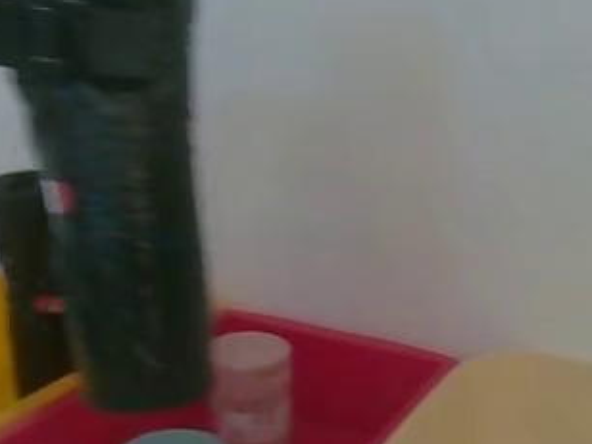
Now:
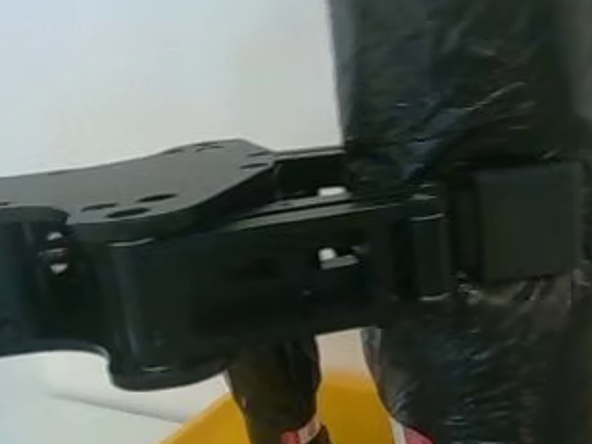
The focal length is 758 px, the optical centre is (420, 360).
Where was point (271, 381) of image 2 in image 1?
[32, 247]
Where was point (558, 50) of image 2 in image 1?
moved
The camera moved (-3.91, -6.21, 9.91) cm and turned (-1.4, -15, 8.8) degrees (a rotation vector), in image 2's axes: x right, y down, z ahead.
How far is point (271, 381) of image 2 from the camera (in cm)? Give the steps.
Same point in image 1: (32, 247)
Lens distortion: small
With the camera's turn undone = (32, 247) rotated by (1.4, 15, -8.8) degrees = (244, 280)
Shift in y = 280 - 381 = -101 px
Pixels from centre = 280 - 360 = -80 px
Depth = (focal length * move down - pixels from centre * move ahead) / shift = (758 * (-6.21) - (-80) * 9.91) / (-101) = (-4707.18 - (-792.8)) / (-101) = -3914.38 / (-101) = 38.8 cm
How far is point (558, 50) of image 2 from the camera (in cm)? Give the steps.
Same point in image 1: it moved, so can't triangulate
Depth by eye ≈ 11.8 cm
